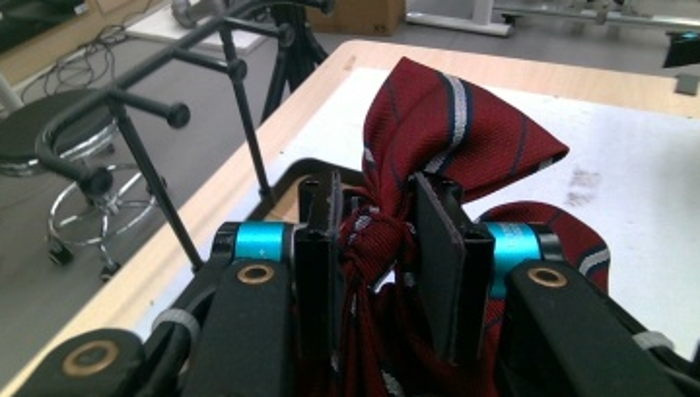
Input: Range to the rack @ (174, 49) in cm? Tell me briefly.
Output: Roughly 23.4 cm.
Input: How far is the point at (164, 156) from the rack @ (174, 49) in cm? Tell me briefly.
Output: Close to 144.6 cm.
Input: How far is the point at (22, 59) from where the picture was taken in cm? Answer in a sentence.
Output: The depth is 206.3 cm.
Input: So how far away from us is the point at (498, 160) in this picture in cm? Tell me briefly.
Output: Estimated at 12.0 cm.
